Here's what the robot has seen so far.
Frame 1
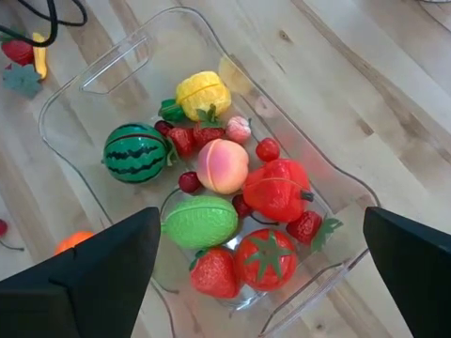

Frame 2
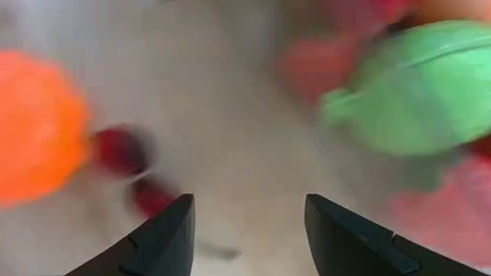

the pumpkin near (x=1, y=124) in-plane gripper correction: left by 0.081 m; up by 0.029 m
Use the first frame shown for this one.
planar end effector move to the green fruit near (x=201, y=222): left by 0.048 m; down by 0.087 m
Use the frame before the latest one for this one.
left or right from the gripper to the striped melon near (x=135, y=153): left
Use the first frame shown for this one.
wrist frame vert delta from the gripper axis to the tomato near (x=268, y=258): down by 0.108 m
